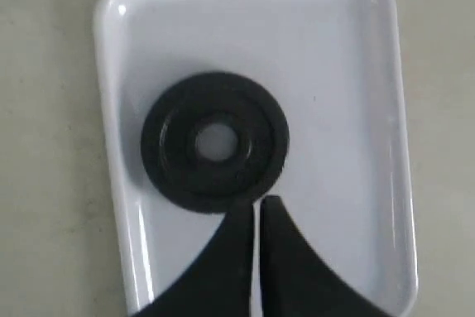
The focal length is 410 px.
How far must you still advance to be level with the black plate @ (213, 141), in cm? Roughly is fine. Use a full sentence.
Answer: Along the gripper's pointing direction, the black plate @ (213, 141) lies ahead of the fingertips by 13 cm.
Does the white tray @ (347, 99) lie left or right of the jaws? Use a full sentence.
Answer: To line up with the white tray @ (347, 99), the gripper must shift right.
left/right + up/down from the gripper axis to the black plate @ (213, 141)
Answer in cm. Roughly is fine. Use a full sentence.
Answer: To line the gripper up with the black plate @ (213, 141) in its own frame, it should move 3 cm to the left and 3 cm down.
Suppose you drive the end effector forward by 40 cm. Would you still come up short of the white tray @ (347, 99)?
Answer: no
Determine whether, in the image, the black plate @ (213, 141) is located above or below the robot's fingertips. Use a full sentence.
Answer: The black plate @ (213, 141) appears above the robot's fingertips in the image.
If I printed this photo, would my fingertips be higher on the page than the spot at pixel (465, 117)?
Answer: No.
